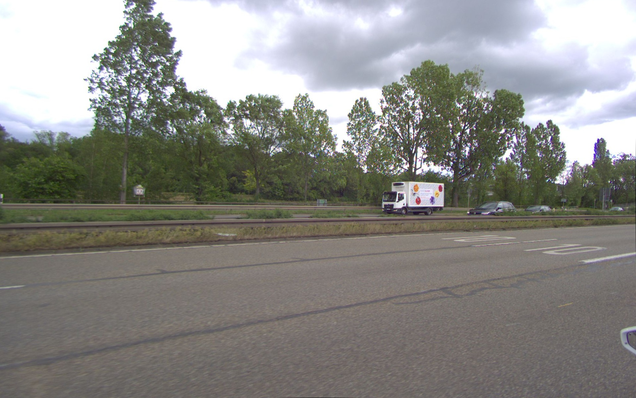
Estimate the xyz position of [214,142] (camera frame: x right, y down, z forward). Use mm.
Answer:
(-9978, -5272, 30587)

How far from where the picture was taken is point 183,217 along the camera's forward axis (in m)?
10.7

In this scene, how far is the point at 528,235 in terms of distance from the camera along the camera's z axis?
1431cm

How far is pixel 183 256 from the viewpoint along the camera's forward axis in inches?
300

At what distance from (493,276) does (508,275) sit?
0.42 meters

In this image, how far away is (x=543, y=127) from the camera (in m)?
73.8

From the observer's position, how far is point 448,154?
5767 cm

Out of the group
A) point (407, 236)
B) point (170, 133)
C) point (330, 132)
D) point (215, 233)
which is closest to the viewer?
point (215, 233)

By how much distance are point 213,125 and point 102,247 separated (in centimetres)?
2735

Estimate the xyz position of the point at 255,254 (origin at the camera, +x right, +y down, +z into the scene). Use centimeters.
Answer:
(-161, 127, 806)

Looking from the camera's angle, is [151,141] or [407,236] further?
[151,141]

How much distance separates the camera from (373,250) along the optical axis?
918 cm

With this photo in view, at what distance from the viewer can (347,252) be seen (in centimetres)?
877

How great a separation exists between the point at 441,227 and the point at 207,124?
76.0ft

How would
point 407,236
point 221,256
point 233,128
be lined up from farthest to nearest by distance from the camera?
1. point 233,128
2. point 407,236
3. point 221,256

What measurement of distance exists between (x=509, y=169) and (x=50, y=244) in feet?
249

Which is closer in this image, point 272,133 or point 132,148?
point 132,148

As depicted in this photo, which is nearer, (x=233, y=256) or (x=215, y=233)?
(x=233, y=256)

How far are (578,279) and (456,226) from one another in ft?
36.0

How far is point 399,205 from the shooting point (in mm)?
35932

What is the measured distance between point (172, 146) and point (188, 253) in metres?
26.2

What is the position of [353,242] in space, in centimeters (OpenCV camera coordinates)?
(107, 128, 1048)

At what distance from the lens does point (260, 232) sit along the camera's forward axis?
38.1 feet
